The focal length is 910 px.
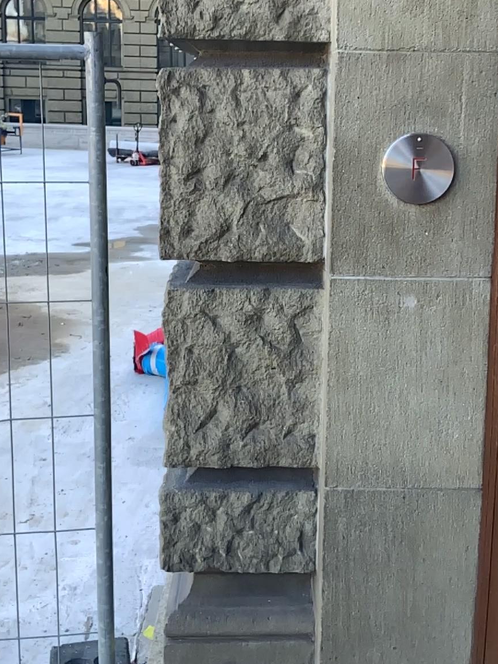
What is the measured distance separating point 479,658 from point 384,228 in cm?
102

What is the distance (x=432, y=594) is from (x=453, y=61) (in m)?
1.26

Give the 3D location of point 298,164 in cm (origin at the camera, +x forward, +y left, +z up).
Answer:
(206, -11, 38)

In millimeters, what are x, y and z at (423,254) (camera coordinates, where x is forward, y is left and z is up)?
(2047, -396, 175)

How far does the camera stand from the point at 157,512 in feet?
7.68

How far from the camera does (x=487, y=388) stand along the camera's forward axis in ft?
6.93

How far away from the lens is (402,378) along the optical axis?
2121 mm

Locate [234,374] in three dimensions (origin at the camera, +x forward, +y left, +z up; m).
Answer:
(2.20, 0.03, -0.10)

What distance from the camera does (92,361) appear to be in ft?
7.62

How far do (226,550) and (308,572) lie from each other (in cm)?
22

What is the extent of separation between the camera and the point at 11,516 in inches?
117

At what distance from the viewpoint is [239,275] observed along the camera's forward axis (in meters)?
2.18

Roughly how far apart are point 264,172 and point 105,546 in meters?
1.09

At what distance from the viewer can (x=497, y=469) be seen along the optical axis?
2.11 metres

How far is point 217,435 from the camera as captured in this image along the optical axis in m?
2.24

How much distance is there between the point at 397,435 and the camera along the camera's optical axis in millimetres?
2153
